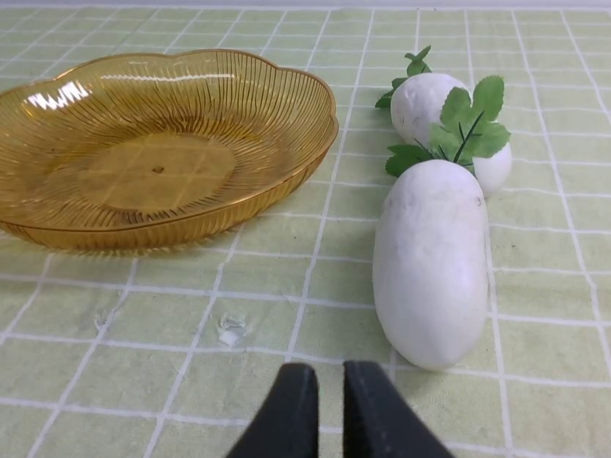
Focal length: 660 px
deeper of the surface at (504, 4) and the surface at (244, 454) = The surface at (504, 4).
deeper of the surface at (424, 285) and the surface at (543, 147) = The surface at (543, 147).
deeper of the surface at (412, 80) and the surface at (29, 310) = The surface at (412, 80).
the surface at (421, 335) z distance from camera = 28cm.
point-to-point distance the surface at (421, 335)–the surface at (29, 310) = 21cm.
